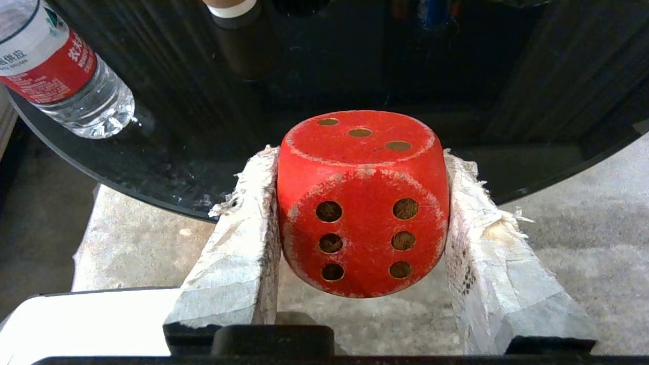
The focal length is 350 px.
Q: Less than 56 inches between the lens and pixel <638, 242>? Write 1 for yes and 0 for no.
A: 1
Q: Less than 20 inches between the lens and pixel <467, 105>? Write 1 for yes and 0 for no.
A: 1
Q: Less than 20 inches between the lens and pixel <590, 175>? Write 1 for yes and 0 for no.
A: 0
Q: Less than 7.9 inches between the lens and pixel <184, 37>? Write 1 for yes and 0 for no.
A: 0
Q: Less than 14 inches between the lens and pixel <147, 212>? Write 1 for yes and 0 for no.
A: 0
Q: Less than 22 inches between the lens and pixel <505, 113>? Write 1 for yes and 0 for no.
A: 1
